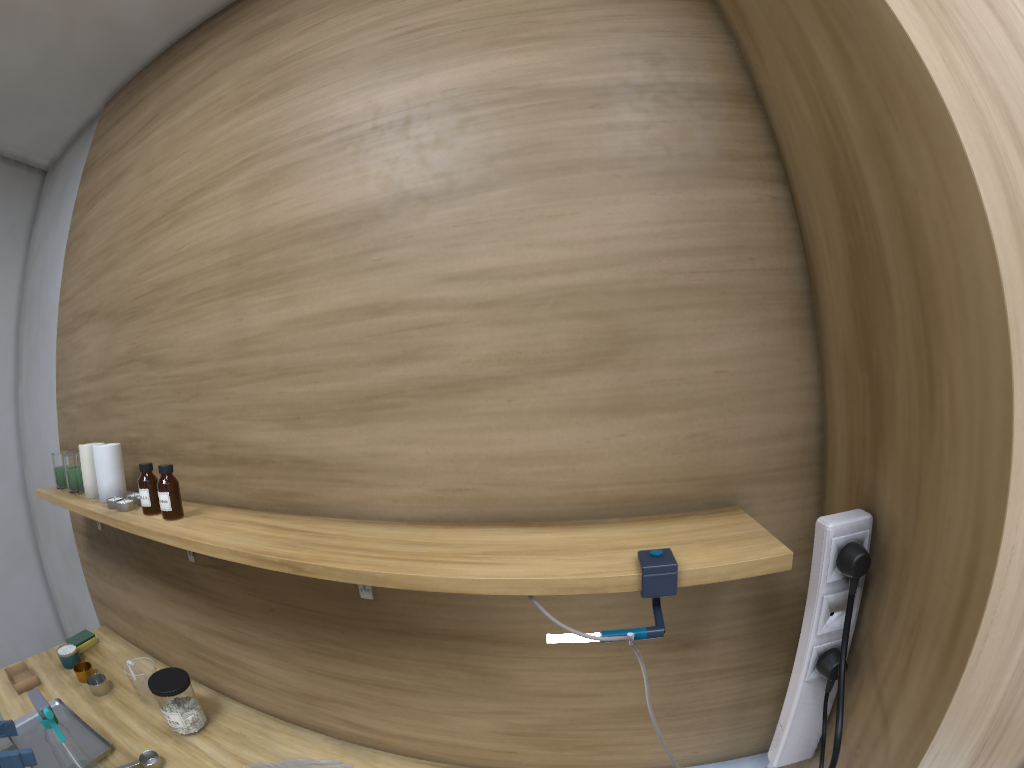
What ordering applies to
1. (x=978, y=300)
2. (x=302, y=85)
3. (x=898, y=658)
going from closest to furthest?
(x=978, y=300) → (x=898, y=658) → (x=302, y=85)

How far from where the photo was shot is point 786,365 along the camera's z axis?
18.16 inches

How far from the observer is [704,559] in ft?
1.11

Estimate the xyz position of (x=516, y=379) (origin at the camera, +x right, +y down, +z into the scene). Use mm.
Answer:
(5, -5, 522)

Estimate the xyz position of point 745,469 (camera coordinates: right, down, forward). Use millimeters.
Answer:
(291, 106, 470)

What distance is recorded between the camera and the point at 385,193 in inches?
21.93

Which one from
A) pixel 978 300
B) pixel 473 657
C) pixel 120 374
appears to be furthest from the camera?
pixel 120 374

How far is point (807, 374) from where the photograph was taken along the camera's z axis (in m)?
0.46

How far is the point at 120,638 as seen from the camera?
721 millimetres

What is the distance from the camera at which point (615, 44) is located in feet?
1.63

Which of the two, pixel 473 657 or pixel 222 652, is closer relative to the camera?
pixel 473 657

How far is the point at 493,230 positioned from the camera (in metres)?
0.53

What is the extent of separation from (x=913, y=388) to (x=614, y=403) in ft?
1.10

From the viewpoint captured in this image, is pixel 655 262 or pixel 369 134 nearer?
pixel 655 262

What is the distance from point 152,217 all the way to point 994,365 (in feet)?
4.24

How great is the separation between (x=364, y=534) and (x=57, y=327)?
131.3cm

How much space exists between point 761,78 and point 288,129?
2.542ft

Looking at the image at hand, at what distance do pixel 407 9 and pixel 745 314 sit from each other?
78.2 cm

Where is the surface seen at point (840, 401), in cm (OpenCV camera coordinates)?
(38.6, 2.1, 39.9)

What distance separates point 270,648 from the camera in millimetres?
602

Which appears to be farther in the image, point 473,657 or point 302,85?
point 302,85

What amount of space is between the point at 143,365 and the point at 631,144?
98.9cm

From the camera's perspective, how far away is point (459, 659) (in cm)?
53.5
